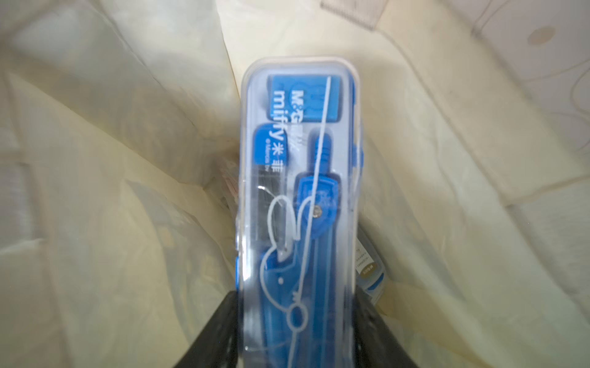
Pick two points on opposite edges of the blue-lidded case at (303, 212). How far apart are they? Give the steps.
True span ≈ 4.6 cm
Edges: (238, 210), (357, 214)
Apparent span = sqrt((357 - 238)^2 + (214 - 210)^2) = 119 px
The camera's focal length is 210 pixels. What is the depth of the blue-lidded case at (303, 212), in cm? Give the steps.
Depth = focal length * true span / apparent span = 210 * 4.6 / 119 = 8.1 cm
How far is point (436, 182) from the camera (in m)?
0.117
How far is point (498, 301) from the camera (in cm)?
11.1
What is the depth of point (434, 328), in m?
0.200
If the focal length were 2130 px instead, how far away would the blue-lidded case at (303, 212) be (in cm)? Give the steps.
Depth = focal length * true span / apparent span = 2130 * 4.6 / 119 = 82.3 cm
